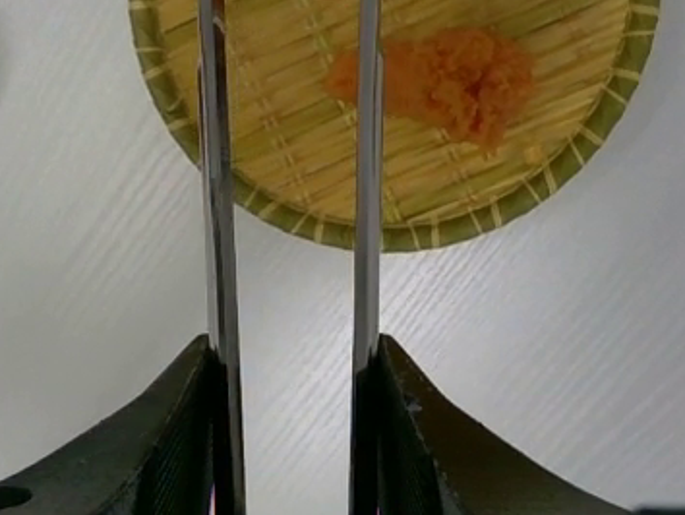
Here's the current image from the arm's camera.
nearest to cam (pixel x=577, y=419|pixel x=115, y=465) = pixel x=115, y=465
Distance (pixel x=556, y=53, pixel x=577, y=419) (cm) = 14.6
depth of pixel x=486, y=242 (cm) = 29.5
pixel x=91, y=318 distance from lens (cm) = 31.6
pixel x=635, y=330 depth (from camera) (cm) = 30.0
sensor-to-pixel x=556, y=53 distance (cm) = 26.3
distance between pixel x=635, y=330 and pixel x=486, y=242 (cm) = 6.8
measured depth of pixel x=542, y=150 (cm) = 26.8
